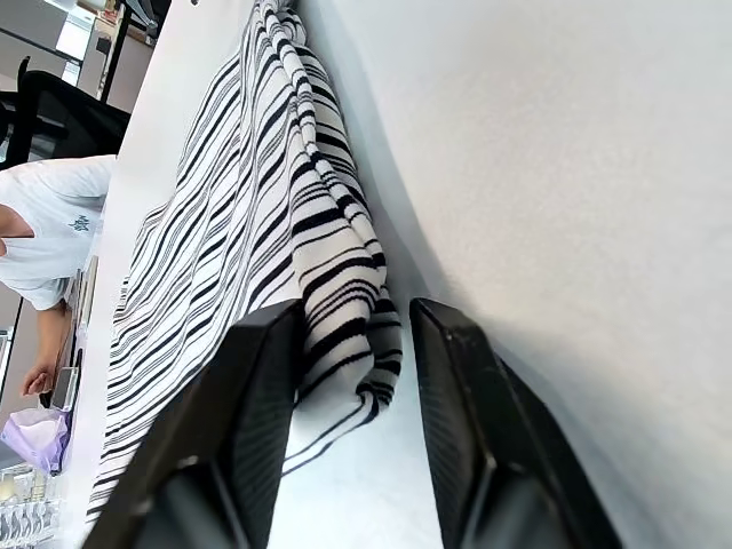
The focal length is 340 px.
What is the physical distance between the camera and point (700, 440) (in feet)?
0.23

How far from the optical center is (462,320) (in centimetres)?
7.6

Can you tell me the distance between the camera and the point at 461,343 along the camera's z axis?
6.9 centimetres

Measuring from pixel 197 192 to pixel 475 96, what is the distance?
0.21m

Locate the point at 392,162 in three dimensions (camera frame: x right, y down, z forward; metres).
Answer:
(0.009, -0.050, 0.132)

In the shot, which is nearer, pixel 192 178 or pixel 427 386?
pixel 427 386

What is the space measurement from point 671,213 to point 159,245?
0.32 meters

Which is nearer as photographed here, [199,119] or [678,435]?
[678,435]

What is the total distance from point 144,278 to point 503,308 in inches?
12.43

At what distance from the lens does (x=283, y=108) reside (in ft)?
0.49

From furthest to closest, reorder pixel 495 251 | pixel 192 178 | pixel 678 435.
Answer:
pixel 192 178
pixel 495 251
pixel 678 435

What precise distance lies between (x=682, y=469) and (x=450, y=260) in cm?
7.1

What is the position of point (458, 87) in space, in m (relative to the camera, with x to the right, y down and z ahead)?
(0.029, -0.069, 0.116)

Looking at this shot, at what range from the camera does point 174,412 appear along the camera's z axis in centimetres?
6.0

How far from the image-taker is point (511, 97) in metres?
0.10

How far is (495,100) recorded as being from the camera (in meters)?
0.10

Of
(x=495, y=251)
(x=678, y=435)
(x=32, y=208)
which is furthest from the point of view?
(x=32, y=208)

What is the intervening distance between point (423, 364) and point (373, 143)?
0.10 m

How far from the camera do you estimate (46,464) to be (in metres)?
0.65

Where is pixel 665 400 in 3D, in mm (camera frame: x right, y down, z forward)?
(64, 23, 75)

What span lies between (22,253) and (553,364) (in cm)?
131.3

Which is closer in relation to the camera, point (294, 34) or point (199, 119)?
point (294, 34)

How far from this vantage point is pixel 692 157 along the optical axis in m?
0.08
